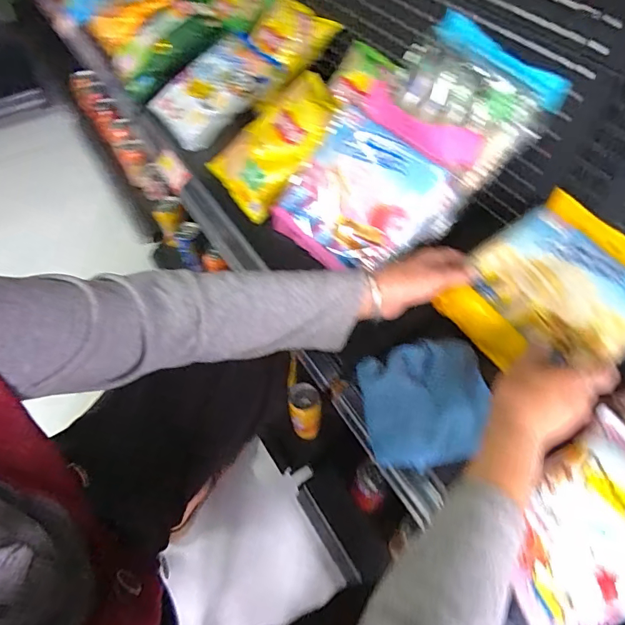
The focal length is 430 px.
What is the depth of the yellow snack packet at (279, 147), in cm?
68.2
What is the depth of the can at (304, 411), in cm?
75.9
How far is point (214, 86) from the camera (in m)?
0.759
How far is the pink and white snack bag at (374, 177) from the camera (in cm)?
57.2
